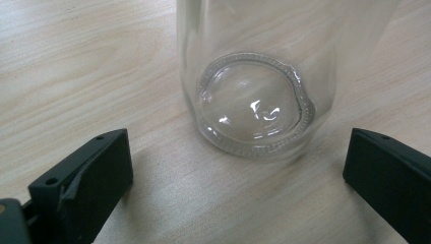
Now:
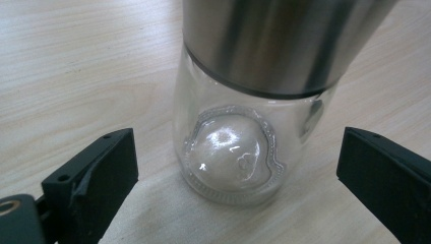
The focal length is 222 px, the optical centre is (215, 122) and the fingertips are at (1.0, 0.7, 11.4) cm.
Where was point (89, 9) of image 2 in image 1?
out of view
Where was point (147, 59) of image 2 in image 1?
[151, 2]
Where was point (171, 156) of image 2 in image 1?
[181, 105]
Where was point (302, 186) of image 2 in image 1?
[338, 138]
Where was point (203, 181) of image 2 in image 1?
[219, 132]
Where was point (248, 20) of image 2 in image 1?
out of view
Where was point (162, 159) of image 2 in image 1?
[171, 109]
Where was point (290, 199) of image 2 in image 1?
[323, 153]
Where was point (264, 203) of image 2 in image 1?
[293, 157]
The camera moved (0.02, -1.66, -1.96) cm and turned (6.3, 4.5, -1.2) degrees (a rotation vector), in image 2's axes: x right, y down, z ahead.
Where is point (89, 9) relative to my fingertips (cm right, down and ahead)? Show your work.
Match in image 1: out of view, so can't triangulate
Depth by eye: about 20.6 cm
Right of the camera: about -11.8 cm
Down from the camera: about -10.6 cm
Offset = (right, down, depth) - fingertips = (-11.8, -10.6, 20.6) - (1.0, 0.7, 11.4) = (-12.8, -11.3, 9.2) cm
Is that point where the fingertips would close? no
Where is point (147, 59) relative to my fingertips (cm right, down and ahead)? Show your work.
Match in image 1: (151, 2)
Lens distortion: small
Corrected for the turn = (151, 2) rotated by (-6.3, -4.5, 1.2) degrees = (138, 28)
Disparity in y = 28 - 59 = -31 px
Pixels from centre = 28 - 122 = -94 px
Depth = (focal length * move down - pixels from centre * move ahead) / disparity = (222 * (-1.66) - (-94) * (-1.96)) / (-31) = (-368.52 - 184.24) / (-31) = -552.76 / (-31) = 17.8 cm
Right of the camera = (x - centre x) * depth / focal length = (147 - 215) * 17.8 / 222 = -5.5 cm
Down from the camera = (y - centre y) * depth / focal length = (59 - 122) * 17.8 / 222 = -5.1 cm
Offset = (right, down, depth) - fingertips = (-5.5, -5.1, 17.8) - (1.0, 0.7, 11.4) = (-6.5, -5.8, 6.4) cm
Is that point where the fingertips would close? no
